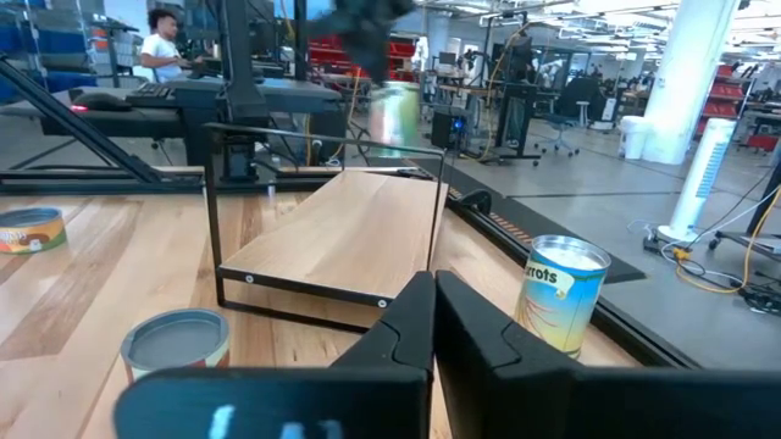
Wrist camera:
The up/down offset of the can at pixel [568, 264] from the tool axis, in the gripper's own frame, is 9 centimeters down.
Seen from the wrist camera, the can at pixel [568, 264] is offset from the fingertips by 13 centimeters right.
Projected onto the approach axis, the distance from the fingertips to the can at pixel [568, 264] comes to 20 centimeters.
